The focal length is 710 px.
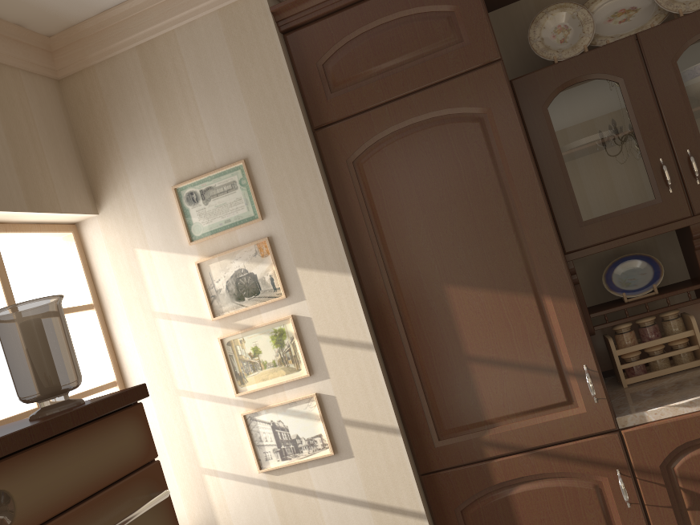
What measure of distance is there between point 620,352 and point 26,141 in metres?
1.99

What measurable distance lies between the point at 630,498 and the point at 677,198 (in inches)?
36.4

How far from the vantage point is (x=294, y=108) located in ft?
7.20

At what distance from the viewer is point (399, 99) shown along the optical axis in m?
2.14

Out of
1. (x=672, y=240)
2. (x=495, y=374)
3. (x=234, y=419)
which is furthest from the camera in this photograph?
(x=672, y=240)

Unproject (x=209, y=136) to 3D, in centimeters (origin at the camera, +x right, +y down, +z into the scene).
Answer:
(-44, -40, 228)

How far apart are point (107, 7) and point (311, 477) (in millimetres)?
1626

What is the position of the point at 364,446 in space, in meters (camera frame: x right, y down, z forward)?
(0.04, 0.57, 2.18)

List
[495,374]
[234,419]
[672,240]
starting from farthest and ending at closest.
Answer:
1. [672,240]
2. [234,419]
3. [495,374]

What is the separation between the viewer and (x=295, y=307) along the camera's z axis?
2223 millimetres

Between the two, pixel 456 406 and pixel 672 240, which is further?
pixel 672 240

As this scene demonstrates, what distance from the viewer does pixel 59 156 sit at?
7.54 ft

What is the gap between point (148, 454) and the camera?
1.46 meters

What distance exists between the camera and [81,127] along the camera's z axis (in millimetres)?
2405

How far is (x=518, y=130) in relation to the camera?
205 cm

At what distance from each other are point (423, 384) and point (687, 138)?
112 centimetres

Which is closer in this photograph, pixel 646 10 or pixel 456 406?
pixel 456 406

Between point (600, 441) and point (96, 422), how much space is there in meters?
1.39

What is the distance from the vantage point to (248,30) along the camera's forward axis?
223 centimetres

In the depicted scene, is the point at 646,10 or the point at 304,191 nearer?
the point at 304,191

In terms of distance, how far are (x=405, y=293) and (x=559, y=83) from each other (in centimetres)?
85

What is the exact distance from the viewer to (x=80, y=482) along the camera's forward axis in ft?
4.14

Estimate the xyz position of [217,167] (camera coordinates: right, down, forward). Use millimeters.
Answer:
(-422, -302, 2276)
